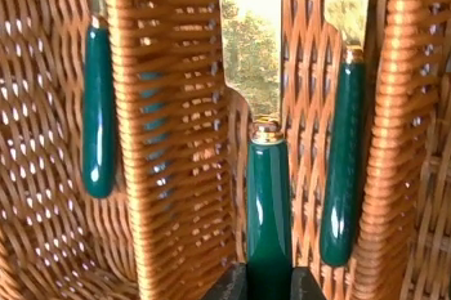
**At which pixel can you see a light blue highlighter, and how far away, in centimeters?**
I can't answer that: there isn't a light blue highlighter in the photo.

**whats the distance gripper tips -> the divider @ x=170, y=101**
About 8 centimetres from the divider @ x=170, y=101.

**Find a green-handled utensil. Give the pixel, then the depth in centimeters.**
x=267, y=204, 13 centimetres

